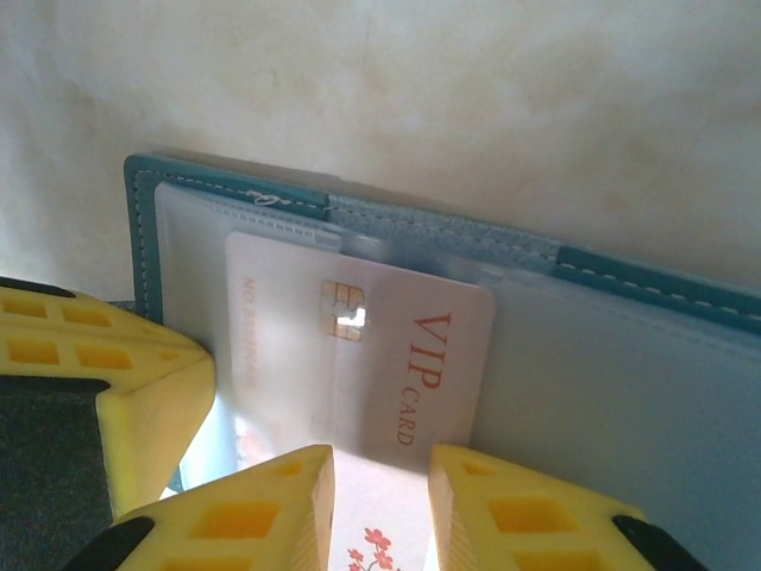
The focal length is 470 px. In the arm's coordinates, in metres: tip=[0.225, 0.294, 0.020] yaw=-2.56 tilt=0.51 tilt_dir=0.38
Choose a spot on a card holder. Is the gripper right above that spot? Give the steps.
Card holder: at (620, 387)
Spot straight below the gripper: (396, 451)
Offset right in the picture ≈ 0.039 m
Offset up in the picture ≈ 0.025 m
Picture right, in the arm's axes = (cos(yaw), sin(yaw)) = (cos(-2.56), sin(-2.56)) = (-0.836, -0.549)
Picture up, in the arm's axes = (-sin(yaw), cos(yaw)) = (0.549, -0.836)
Move = offset right × picture right + offset up × picture up = 0.039 × (-0.836, -0.549) + 0.025 × (0.549, -0.836) = (-0.019, -0.042) m
Goal = tip + move = (0.225, 0.294) + (-0.019, -0.042) = (0.206, 0.252) m
Length of the move = √((-0.019)² + (-0.042)²) = 0.046 m
Lined up (within 0.02 m)? 0.046 ≥ 0.02, so no
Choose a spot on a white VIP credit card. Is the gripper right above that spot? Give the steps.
White VIP credit card: at (360, 353)
Spot straight below the gripper: (396, 451)
Offset right in the picture ≈ -0.007 m
Offset up in the picture ≈ 0.022 m
Picture right, in the arm's axes = (cos(yaw), sin(yaw)) = (cos(-2.56), sin(-2.56)) = (-0.836, -0.549)
Picture up, in the arm's axes = (-sin(yaw), cos(yaw)) = (0.549, -0.836)
Move = offset right × picture right + offset up × picture up = -0.007 × (-0.836, -0.549) + 0.022 × (0.549, -0.836) = (0.018, -0.015) m
Goal = tip + move = (0.225, 0.294) + (0.018, -0.015) = (0.243, 0.279) m
Length of the move = √(0.018² + (-0.015)²) = 0.023 m
Lined up (within 0.02 m)? 0.023 ≥ 0.02, so no
